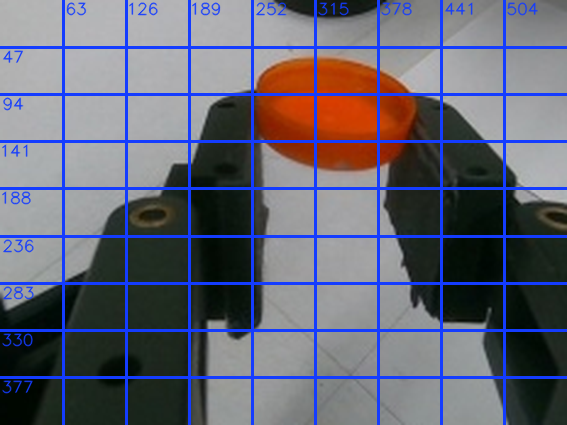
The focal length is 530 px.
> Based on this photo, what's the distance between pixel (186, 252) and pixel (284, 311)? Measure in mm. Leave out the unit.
98
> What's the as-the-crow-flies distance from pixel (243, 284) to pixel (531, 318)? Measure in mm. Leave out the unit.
45
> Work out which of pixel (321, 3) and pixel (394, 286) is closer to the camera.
pixel (394, 286)
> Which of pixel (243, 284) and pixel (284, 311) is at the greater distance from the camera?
pixel (284, 311)
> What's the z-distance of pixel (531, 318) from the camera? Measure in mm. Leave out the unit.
79
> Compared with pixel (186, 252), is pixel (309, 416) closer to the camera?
no
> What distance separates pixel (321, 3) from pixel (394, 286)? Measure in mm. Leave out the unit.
137
